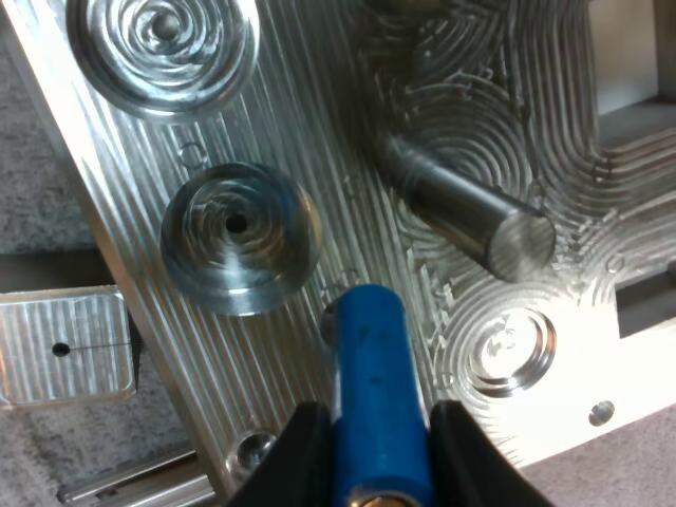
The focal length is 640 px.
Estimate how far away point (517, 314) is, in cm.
19.6
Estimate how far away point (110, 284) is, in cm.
18.8
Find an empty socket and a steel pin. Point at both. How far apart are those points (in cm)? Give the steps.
Empty socket: pixel (238, 238), depth ~ 16.8 cm
Steel pin: pixel (465, 217), depth ~ 14.6 cm
Gap in the image plane ~ 5.5 cm
Depth gap = 16.8 - 14.6 = 2.2 cm
Total distance = sqrt(gap in the image plane**2 + depth gap**2) = sqrt(5.5**2 + 2.2**2) = 5.9 cm
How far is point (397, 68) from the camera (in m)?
0.159
